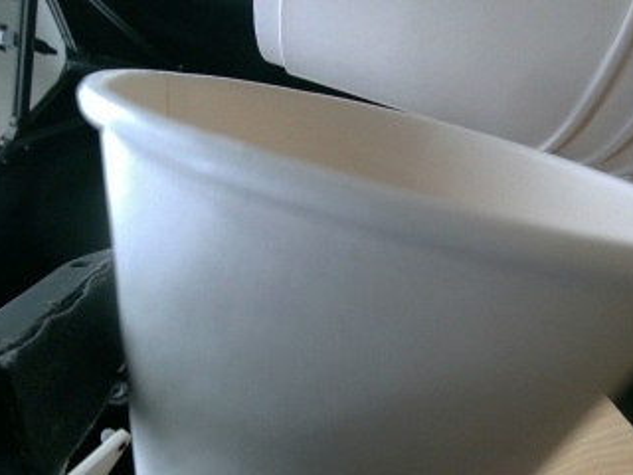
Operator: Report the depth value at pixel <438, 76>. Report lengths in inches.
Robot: 5.4 inches, roughly.
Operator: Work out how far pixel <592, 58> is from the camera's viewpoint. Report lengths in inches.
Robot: That's 4.6 inches.
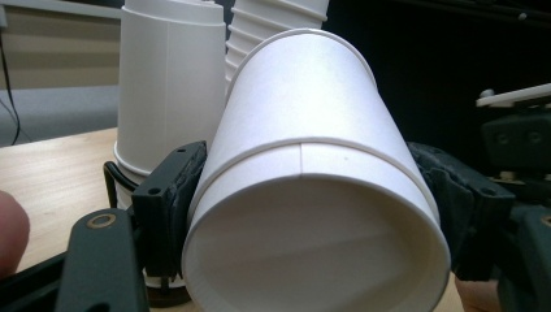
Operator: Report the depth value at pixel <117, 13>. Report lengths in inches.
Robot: 55.8 inches, roughly.
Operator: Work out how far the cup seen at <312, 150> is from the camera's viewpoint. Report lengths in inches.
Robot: That's 2.5 inches.
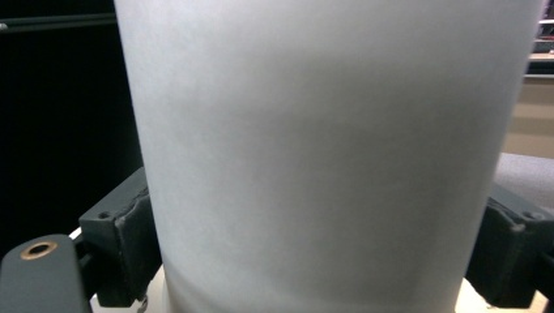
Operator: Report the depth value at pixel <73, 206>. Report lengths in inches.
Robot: 42.5 inches, roughly.
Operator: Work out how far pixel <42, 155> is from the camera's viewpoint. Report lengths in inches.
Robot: That's 38.4 inches.
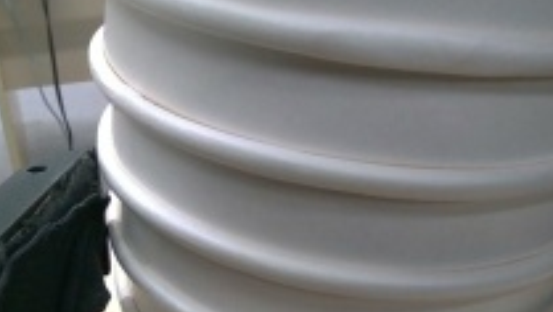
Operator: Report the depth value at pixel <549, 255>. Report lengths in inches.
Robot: 2.5 inches, roughly.
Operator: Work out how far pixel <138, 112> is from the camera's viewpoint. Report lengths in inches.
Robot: That's 2.5 inches.
